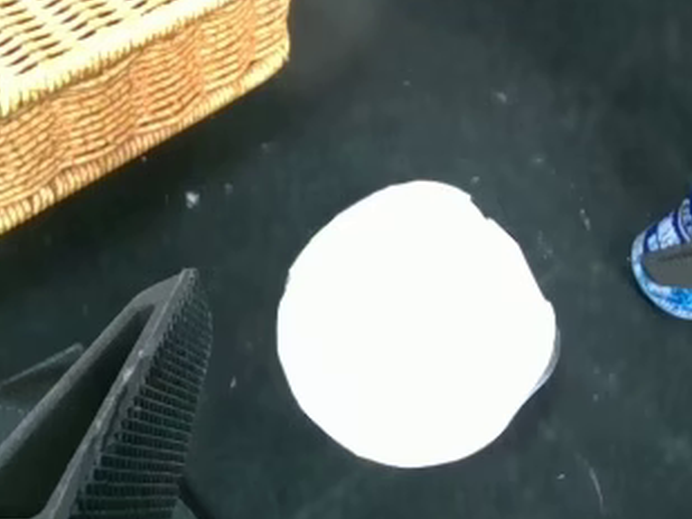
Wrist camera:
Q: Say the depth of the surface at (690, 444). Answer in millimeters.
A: ~288 mm
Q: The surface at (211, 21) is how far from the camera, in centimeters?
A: ~27.2 cm
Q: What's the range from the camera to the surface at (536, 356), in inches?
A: ~10.7 in
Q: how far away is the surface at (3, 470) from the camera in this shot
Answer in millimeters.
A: ~80 mm
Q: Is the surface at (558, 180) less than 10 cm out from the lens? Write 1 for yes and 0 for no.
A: 0
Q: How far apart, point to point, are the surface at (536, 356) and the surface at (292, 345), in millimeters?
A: ~93 mm
